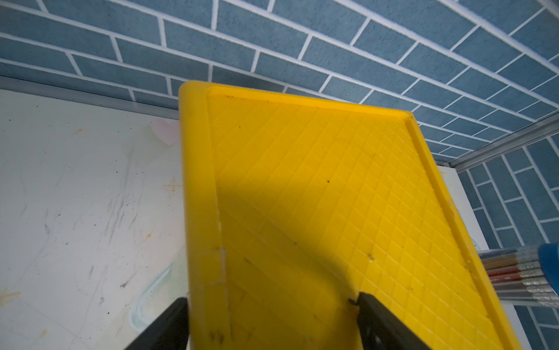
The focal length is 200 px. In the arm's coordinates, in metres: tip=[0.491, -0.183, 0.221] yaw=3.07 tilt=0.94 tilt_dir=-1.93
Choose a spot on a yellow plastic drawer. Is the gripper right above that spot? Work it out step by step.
Yellow plastic drawer: pixel (321, 213)
Spot straight below the gripper: (273, 298)
Offset right in the picture ≈ 0.022 m
Offset up in the picture ≈ 0.039 m
Picture right, in the arm's axes = (cos(yaw), sin(yaw)) = (cos(3.07), sin(3.07)) = (-0.997, 0.072)
Picture up, in the arm's axes = (-sin(yaw), cos(yaw)) = (-0.072, -0.997)
Move = offset right × picture right + offset up × picture up = 0.022 × (-0.997, 0.072) + 0.039 × (-0.072, -0.997) = (-0.025, -0.037) m
Target = tip + move = (0.491, -0.183) + (-0.025, -0.037) = (0.466, -0.220) m
Length of the move = √((-0.025)² + (-0.037)²) = 0.045 m
Lined up (within 0.02 m)? 0.045 ≥ 0.02, so no
